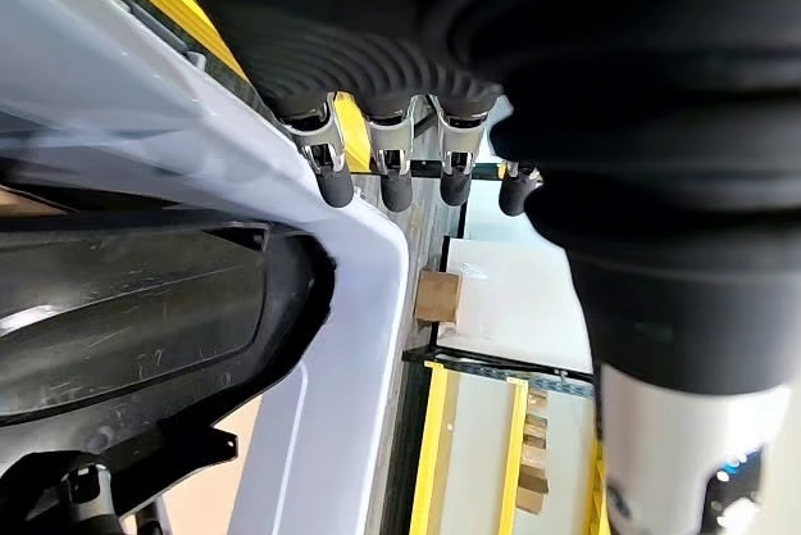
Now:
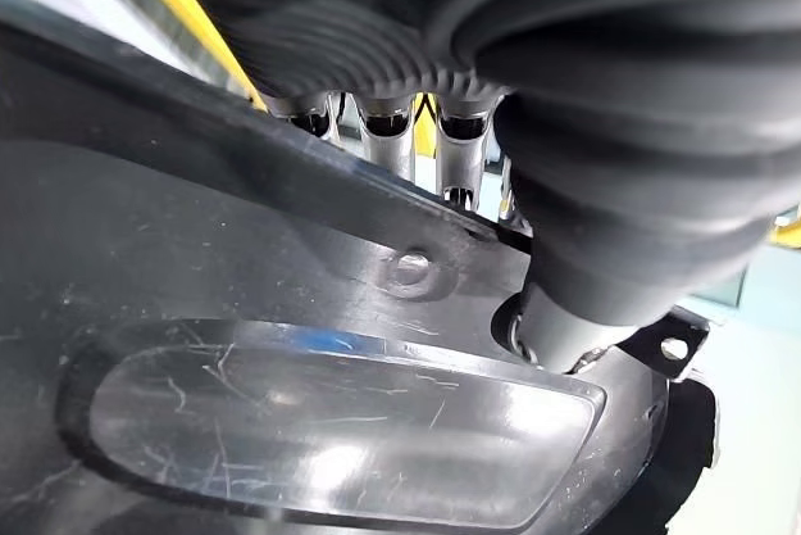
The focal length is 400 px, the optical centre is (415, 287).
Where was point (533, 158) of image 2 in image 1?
on the gripper
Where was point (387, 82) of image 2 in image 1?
on the gripper
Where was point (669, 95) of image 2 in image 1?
moved
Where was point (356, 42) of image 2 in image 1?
on the gripper
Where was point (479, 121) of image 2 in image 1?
on the gripper
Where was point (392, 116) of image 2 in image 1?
on the gripper
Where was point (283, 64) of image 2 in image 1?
on the gripper
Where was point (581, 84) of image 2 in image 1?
on the gripper
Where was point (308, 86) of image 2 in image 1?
on the gripper
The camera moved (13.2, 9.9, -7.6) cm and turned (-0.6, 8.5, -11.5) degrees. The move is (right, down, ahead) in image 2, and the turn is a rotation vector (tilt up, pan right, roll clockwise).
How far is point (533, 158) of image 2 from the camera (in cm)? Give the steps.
Match in image 1: it moves with the camera, so can't triangulate
Depth ~ 6.0 cm
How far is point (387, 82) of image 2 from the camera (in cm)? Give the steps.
Match in image 1: it moves with the camera, so can't triangulate
Depth ~ 8.0 cm
